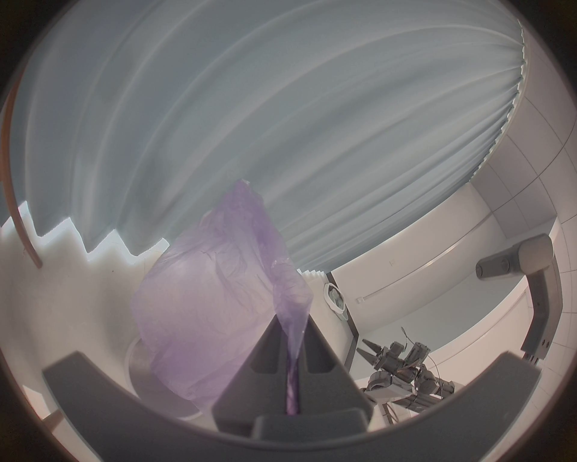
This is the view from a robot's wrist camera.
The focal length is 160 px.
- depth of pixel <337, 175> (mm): 520
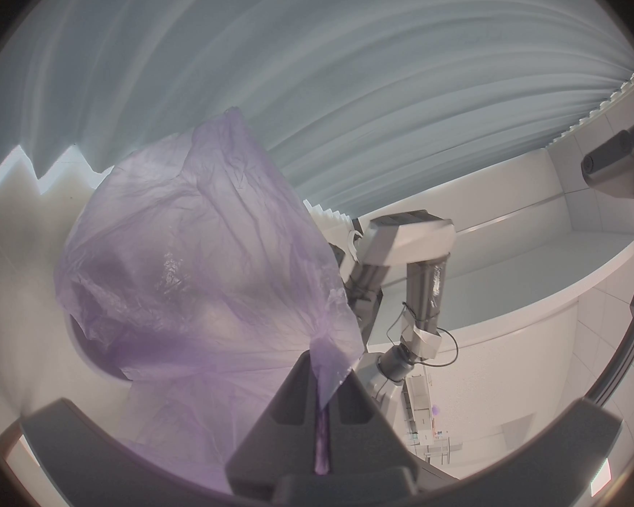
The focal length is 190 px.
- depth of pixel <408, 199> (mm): 1860
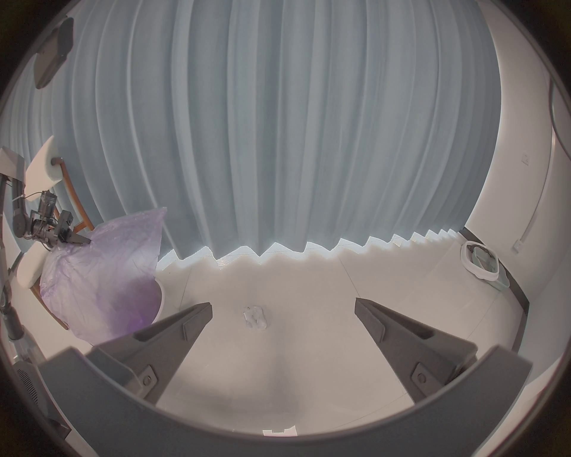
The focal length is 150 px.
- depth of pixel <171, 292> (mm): 565
